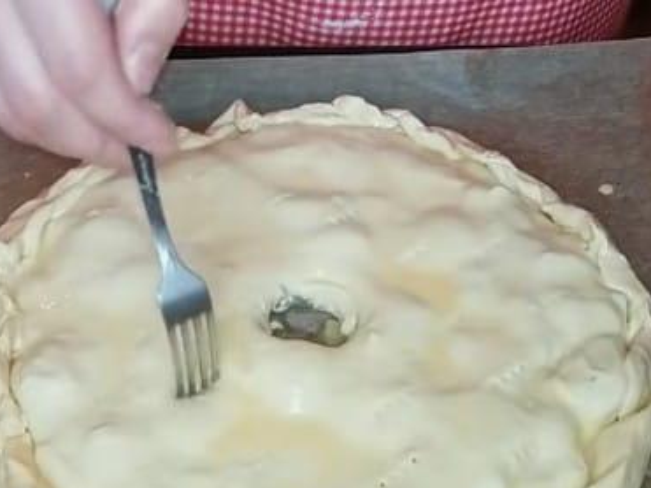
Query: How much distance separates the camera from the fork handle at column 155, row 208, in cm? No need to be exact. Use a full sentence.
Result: Seen from the camera, the fork handle at column 155, row 208 lies at a depth of 90 centimetres.
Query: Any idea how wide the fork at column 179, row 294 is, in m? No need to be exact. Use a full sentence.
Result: The physical width of the fork at column 179, row 294 comes out to 0.02 metres.
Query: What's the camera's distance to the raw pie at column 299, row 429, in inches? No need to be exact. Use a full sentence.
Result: The raw pie at column 299, row 429 is at a depth of 36 inches.
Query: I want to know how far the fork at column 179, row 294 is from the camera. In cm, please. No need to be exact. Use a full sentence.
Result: From where the picture was taken, the fork at column 179, row 294 is about 92 centimetres away.
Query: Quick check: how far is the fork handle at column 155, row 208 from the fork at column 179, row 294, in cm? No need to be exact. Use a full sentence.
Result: The distance from the fork handle at column 155, row 208 to the fork at column 179, row 294 is 4 centimetres.
